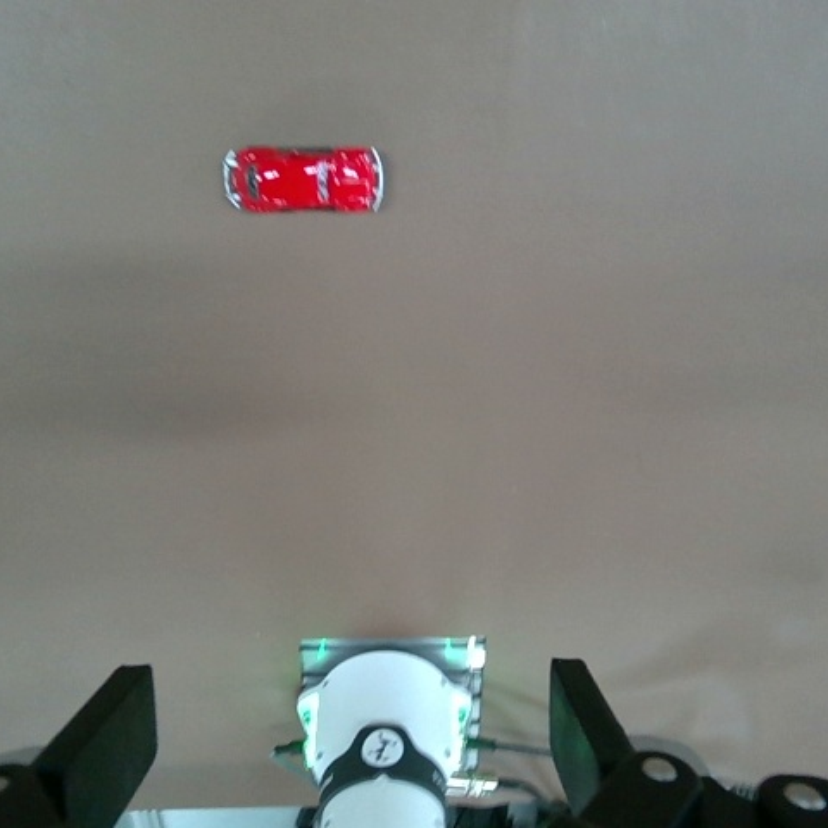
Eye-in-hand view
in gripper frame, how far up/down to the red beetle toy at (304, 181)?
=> The gripper should go 8.2 in up.
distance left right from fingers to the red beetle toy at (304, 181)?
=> 2.3 in left, roughly.
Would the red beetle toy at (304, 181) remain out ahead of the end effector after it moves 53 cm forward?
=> No.
